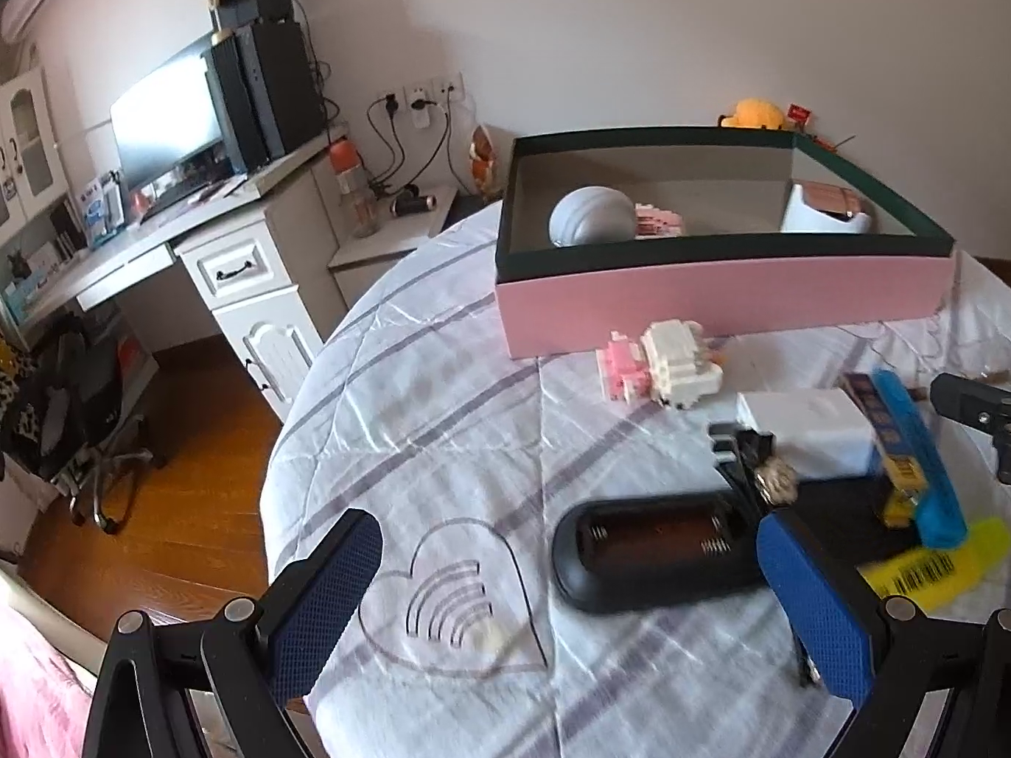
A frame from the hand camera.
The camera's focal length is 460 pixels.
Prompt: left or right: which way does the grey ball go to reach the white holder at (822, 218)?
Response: Right.

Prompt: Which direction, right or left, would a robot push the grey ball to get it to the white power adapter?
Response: Right.

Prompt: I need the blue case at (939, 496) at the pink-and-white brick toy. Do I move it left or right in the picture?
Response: Left.

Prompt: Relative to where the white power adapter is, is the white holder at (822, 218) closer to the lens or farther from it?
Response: Farther.

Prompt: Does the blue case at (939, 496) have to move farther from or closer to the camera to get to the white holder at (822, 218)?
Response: Farther.

